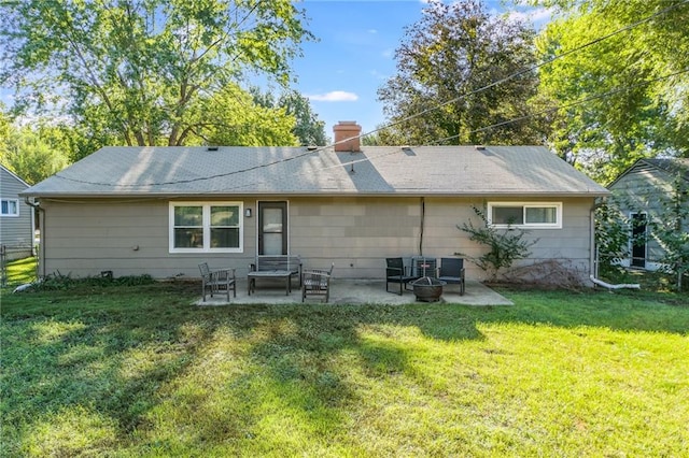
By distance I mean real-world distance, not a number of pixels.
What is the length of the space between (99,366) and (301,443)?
2699 millimetres

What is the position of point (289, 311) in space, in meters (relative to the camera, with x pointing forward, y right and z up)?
(6.51, -0.93, -1.38)

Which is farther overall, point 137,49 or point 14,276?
point 137,49

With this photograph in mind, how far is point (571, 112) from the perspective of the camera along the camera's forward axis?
2036cm

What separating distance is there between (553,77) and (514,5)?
6481 millimetres

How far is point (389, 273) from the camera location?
8.26 metres

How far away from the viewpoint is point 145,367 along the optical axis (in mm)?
4137

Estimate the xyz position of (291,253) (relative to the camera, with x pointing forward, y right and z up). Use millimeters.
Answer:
(9336, -1279, -581)

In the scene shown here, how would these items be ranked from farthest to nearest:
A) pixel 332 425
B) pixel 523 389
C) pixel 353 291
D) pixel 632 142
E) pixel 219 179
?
pixel 632 142, pixel 219 179, pixel 353 291, pixel 523 389, pixel 332 425

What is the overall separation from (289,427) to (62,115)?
59.6ft

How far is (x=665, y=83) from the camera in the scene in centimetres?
1027

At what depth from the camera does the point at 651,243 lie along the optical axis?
12.5m

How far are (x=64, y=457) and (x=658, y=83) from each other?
14533 mm

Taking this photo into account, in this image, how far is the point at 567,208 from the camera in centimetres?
927

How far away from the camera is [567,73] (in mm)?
16266

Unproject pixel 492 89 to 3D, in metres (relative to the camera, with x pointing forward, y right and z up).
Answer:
(17.62, 6.71, 6.32)

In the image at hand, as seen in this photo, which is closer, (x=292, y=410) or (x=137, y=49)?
(x=292, y=410)

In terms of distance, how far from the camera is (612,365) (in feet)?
13.8

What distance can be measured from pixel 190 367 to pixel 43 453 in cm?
152

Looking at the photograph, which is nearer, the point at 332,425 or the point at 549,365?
the point at 332,425

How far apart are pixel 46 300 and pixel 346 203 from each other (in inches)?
248

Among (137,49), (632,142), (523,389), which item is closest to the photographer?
(523,389)

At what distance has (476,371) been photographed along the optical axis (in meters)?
3.99
